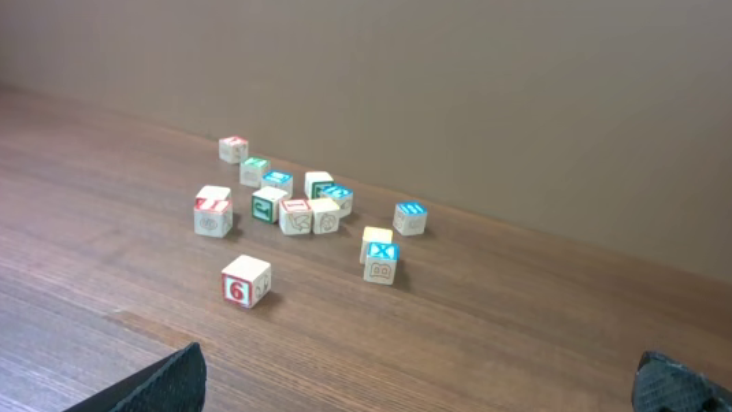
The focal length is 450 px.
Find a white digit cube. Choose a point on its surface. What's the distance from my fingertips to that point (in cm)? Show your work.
Where the fingertips would meet: at (419, 372), depth ~ 9.5 cm
White digit cube: at (383, 252), depth ~ 44.2 cm
Forward = object depth - fingertip depth = 44.2 - 9.5 = 34.7 cm
Right of the fingertips ~ -3.6 cm
Down from the fingertips ~ 0.8 cm
Distance = sqrt(forward**2 + right**2 + down**2) = sqrt(34.7**2 + (-3.6)**2 + 0.8**2) = 34.9 cm
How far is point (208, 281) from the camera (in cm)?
40.2
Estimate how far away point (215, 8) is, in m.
0.644
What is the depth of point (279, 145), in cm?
69.9
